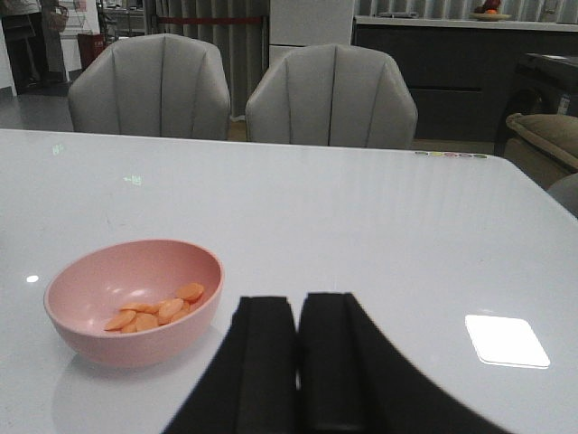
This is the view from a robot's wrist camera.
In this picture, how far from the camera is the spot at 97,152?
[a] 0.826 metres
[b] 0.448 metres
a
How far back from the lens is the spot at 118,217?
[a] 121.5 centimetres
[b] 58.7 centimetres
b
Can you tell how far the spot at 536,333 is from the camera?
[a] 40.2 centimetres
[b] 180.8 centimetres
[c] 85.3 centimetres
a
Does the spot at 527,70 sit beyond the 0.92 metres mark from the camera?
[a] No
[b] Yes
b
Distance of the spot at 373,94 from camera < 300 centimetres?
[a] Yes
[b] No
a
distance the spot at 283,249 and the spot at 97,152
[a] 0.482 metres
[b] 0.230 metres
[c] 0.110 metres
a
